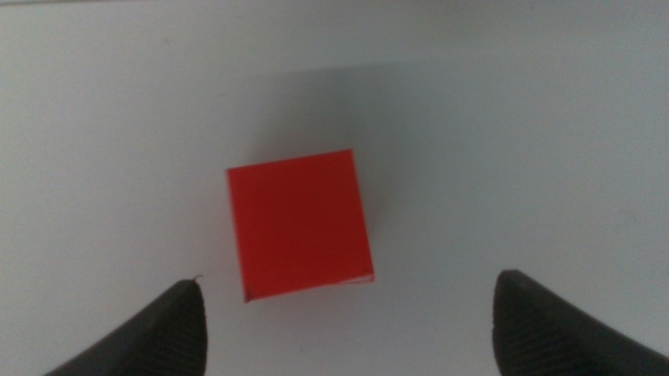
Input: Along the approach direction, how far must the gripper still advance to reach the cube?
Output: Roughly 62 millimeters.
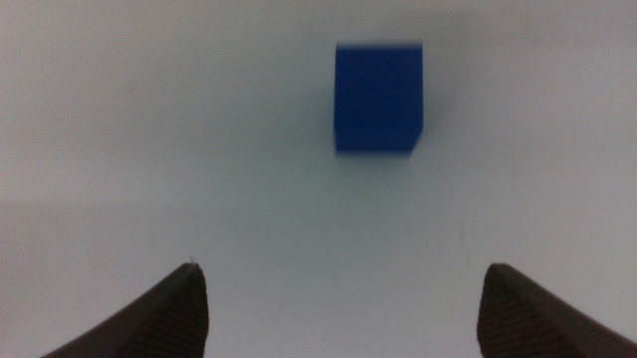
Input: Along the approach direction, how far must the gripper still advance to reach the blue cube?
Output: Roughly 153 millimeters.
